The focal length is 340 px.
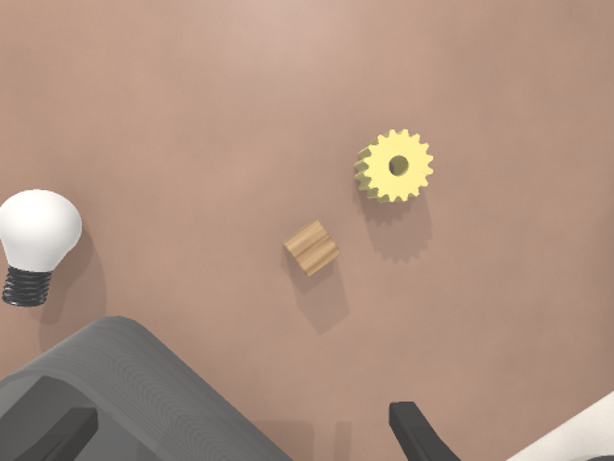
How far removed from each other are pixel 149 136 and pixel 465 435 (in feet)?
0.774

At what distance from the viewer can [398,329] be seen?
0.610 feet

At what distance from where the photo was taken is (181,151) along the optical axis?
16.7 centimetres

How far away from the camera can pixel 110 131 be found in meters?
0.163

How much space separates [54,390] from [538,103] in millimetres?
289

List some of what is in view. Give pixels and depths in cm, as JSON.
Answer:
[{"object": "gear", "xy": [403, 165], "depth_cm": 16.8}, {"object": "block", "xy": [312, 247], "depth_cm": 15.8}, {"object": "bulb", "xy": [34, 242], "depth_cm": 13.5}]

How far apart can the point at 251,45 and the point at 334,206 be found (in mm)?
87

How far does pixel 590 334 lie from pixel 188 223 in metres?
0.230

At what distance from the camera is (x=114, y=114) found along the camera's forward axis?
0.534 ft

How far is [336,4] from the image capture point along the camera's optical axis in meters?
0.172

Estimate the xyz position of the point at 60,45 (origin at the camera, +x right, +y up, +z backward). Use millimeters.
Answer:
(-116, 86, -158)

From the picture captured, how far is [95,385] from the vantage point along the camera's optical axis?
0.115 m

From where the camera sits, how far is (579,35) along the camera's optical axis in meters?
0.187

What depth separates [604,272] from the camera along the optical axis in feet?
0.647

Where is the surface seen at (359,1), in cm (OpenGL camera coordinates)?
(2.4, 10.8, -17.3)
